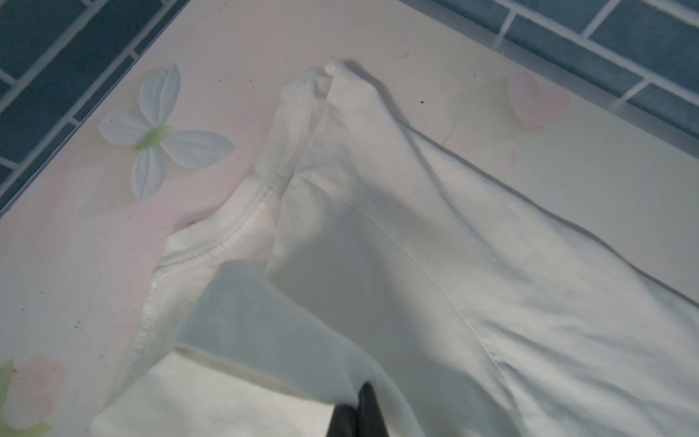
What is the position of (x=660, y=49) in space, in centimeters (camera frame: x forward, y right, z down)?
(21.0, 23.3, -11.7)

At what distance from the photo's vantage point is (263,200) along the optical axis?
219mm

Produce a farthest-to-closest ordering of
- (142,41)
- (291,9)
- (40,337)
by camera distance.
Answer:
(142,41) > (291,9) > (40,337)

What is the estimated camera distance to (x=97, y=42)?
0.284 meters

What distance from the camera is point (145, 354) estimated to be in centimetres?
19.0

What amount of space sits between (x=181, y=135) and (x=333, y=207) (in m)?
0.143

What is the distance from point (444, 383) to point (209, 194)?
221 millimetres

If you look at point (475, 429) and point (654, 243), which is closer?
point (475, 429)

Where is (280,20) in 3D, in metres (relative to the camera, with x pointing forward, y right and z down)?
(0.266, -0.063, -0.170)

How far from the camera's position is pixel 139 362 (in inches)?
7.44

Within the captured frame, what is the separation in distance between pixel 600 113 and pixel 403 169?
0.176 metres

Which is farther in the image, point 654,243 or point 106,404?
point 654,243

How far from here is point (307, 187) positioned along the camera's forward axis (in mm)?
220

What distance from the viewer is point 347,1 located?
27.1cm

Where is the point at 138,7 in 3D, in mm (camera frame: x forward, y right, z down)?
(291, -211, -196)

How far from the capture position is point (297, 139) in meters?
0.232

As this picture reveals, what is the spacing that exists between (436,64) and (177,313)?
0.285 meters

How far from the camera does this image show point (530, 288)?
7.68 inches

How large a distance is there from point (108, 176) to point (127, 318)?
111 millimetres

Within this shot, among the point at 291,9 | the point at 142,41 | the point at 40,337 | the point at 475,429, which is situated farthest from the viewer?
the point at 142,41

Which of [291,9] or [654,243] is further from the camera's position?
[291,9]

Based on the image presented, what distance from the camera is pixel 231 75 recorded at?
25.1 cm

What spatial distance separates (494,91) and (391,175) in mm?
117
